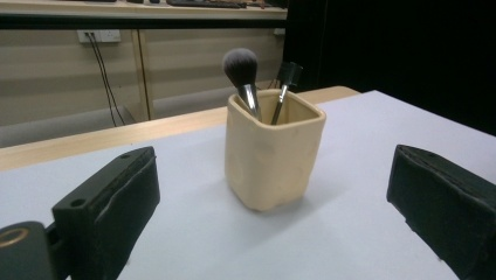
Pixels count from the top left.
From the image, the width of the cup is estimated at 96 millimetres.
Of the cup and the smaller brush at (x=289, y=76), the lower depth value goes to the cup.
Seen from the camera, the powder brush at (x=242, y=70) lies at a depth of 245 millimetres.
